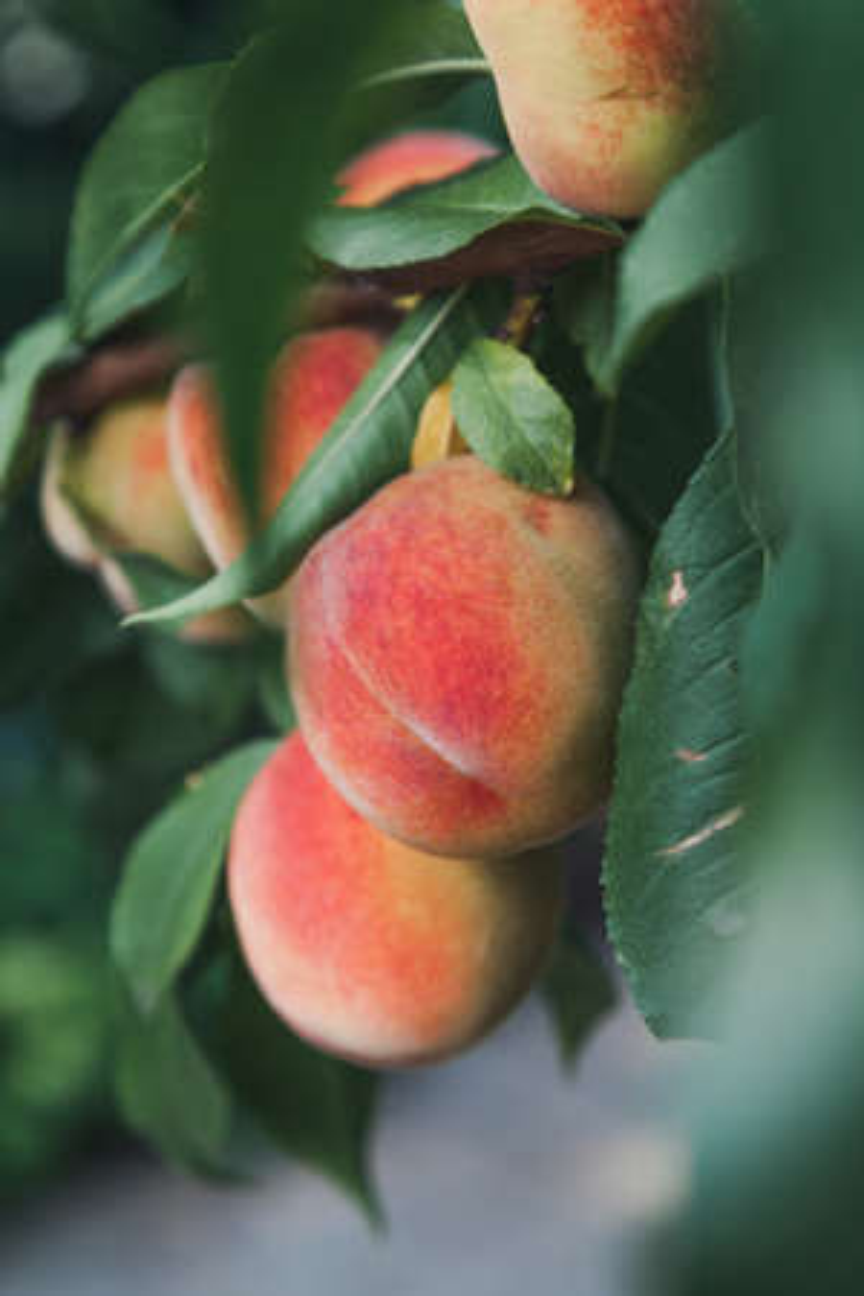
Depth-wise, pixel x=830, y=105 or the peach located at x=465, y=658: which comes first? Pixel x=830, y=105.
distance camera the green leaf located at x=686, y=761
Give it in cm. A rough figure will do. 42 centimetres.
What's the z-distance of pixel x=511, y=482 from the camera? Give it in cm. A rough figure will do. 46 centimetres.
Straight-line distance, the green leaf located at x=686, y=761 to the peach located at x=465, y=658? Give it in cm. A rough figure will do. 5 centimetres.
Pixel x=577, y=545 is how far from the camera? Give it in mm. 448 millimetres.
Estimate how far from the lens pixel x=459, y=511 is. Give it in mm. 446 millimetres.
